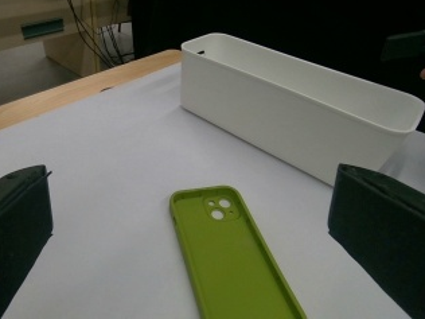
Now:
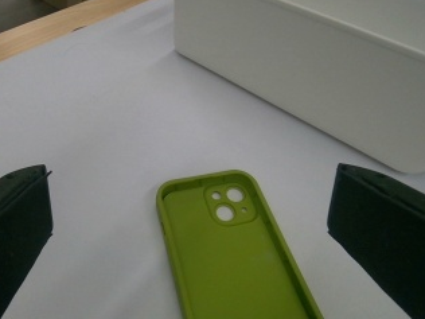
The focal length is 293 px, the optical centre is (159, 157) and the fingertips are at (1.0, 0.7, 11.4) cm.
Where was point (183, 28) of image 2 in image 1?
[187, 90]
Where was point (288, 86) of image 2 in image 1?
[263, 131]
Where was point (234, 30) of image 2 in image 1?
[223, 92]
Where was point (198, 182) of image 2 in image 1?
[198, 193]
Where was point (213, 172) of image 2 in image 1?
[209, 186]
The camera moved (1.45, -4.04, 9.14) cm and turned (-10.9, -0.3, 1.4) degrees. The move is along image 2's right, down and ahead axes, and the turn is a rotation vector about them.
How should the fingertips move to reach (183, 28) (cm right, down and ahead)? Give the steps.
Match in image 1: (187, 90)
Lens distortion: small
With the camera's turn undone = (187, 90) rotated by (10.9, 0.3, -1.4) degrees = (188, 27)
Disparity in x = 188 - 183 = 5 px, too small to triangulate
Depth ≈ 29.9 cm
Right of the camera = (x - centre x) * depth / focal length = (183 - 159) * 29.9 / 293 = 2.4 cm
Down from the camera = (y - centre y) * depth / focal length = (28 - 157) * 29.9 / 293 = -13.2 cm
From the fingertips = (right, down, depth) - fingertips = (2.4, -13.2, 29.9) - (1.0, 0.7, 11.4) = (1.4, -13.9, 18.5) cm
Between the fingers? no
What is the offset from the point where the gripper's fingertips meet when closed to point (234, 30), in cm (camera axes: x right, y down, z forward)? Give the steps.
Match in image 1: (223, 92)
Lens distortion: small
With the camera's turn undone = (223, 92) rotated by (10.9, 0.3, -1.4) degrees = (226, 28)
Disparity in x = 226 - 234 = -8 px, too small to triangulate
Depth ≈ 25.8 cm
Right of the camera ≈ 6.7 cm
Down from the camera ≈ -11.3 cm
From the fingertips = (right, down, depth) - fingertips = (6.7, -11.3, 25.8) - (1.0, 0.7, 11.4) = (5.7, -12.0, 14.4) cm
Between the fingers? no
